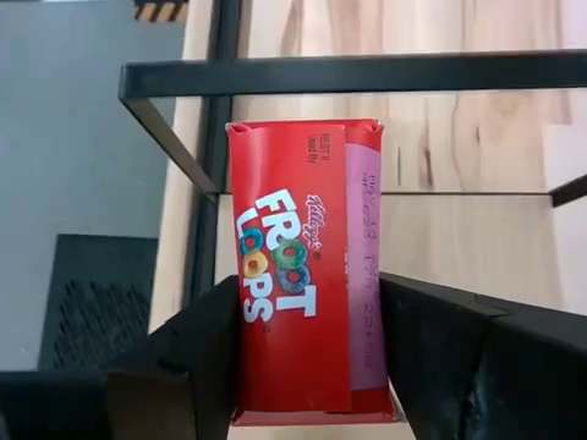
Using depth, how far is point [395, 87] from point [363, 247] (meters)?
0.053 m

Find how much deeper point [199, 198] is than point [363, 247] in this image. Measure in meters.
0.174 m

Point [543, 292] — depth (meters)?
0.230 m

